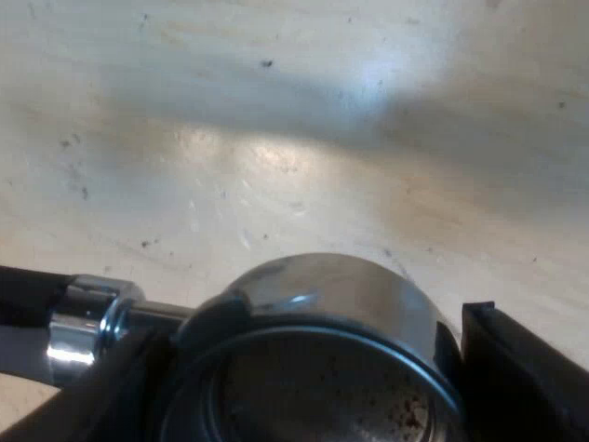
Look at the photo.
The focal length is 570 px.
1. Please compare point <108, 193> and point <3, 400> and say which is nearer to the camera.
point <108, 193>
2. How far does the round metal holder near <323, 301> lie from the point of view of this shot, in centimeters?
9.7 centimeters
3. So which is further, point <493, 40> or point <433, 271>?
point <433, 271>
